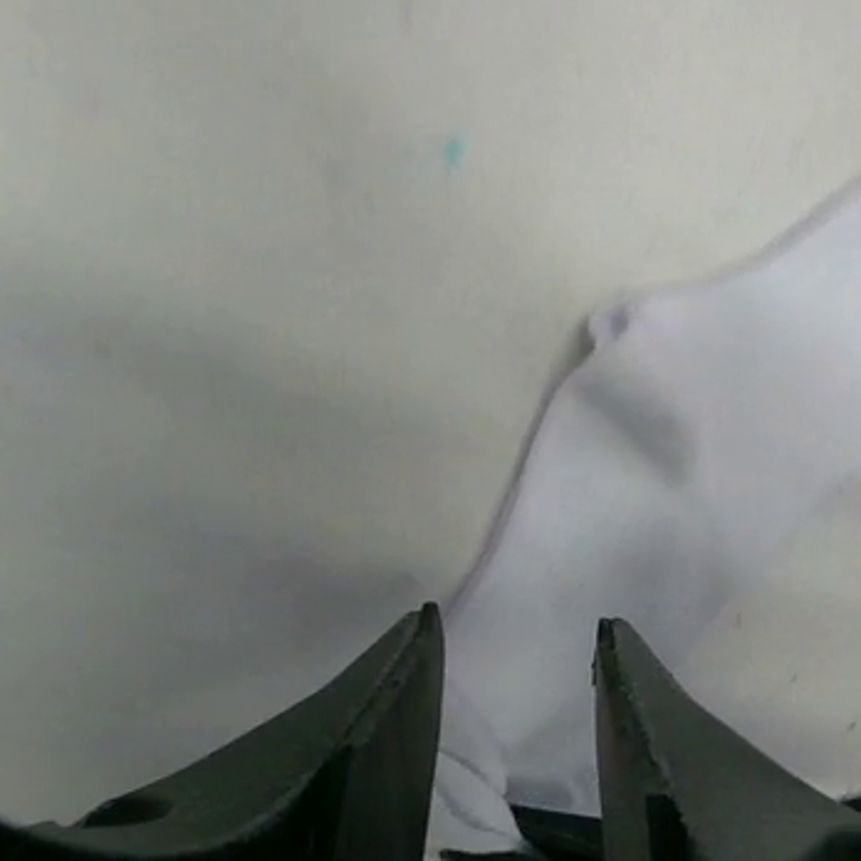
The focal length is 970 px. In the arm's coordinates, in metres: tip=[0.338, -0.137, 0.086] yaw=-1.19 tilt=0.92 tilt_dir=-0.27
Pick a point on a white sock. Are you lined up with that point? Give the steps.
White sock: pixel (733, 392)
Spot straight below the gripper: (318, 551)
Error right in the picture ≈ 0.120 m
Error up in the picture ≈ 0.030 m
Picture right, in the arm's axes = (cos(yaw), sin(yaw)) = (cos(-1.19), sin(-1.19)) = (0.372, -0.928)
Picture up, in the arm's axes = (-sin(yaw), cos(yaw)) = (0.928, 0.372)
Move = error right · picture right + error up · picture up = 0.120 · (0.372, -0.928) + 0.030 · (0.928, 0.372) = (0.072, -0.100) m
Goal = tip + move = (0.338, -0.137) + (0.072, -0.100) = (0.410, -0.237) m
Length of the move = √(0.072² + (-0.100)²) = 0.123 m
Lined up (within 0.02 m)? 0.123 ≥ 0.02, so no
